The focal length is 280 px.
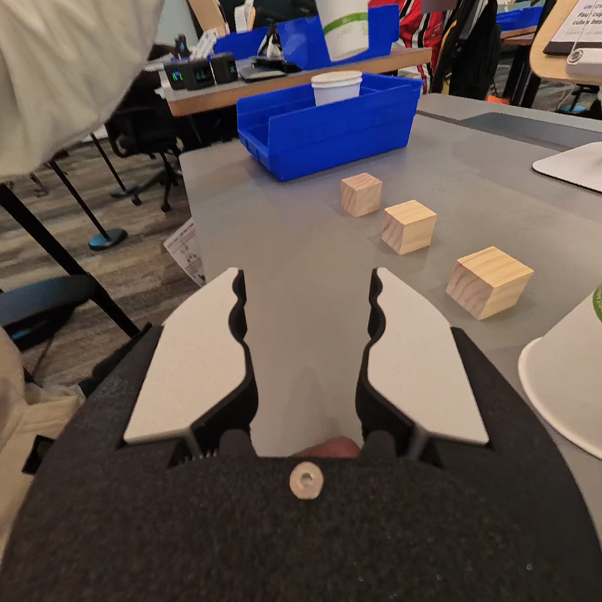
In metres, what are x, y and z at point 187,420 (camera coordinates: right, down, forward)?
(-0.026, 0.027, 0.065)

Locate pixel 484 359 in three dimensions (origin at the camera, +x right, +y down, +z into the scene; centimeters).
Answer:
(5.3, 1.7, 7.7)

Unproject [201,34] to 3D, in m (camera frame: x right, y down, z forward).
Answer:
(-1.156, -3.131, 3.148)

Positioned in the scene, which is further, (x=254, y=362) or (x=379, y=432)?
(x=254, y=362)

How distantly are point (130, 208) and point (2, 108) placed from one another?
2419 millimetres

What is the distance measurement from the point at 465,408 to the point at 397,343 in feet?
0.079

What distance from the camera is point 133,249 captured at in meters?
1.847

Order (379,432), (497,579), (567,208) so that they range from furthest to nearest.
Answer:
(567,208)
(379,432)
(497,579)

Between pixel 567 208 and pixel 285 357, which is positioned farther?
pixel 567 208

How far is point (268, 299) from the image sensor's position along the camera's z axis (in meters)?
0.278

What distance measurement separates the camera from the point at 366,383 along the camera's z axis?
0.072 metres

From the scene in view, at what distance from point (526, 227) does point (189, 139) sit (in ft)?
6.535

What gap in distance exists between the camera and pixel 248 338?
24.8cm

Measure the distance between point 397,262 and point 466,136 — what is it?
0.425 metres

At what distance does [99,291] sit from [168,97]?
509 mm

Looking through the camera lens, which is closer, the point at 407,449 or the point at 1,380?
the point at 407,449

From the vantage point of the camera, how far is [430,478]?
1.98 inches

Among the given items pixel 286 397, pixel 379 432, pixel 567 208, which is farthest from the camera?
pixel 567 208

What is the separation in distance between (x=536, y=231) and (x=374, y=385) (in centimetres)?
34.4

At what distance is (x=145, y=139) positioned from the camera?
1.909 metres

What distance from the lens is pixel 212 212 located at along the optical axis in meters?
0.430

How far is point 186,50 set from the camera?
3.476ft

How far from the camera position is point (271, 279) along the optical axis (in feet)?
0.984
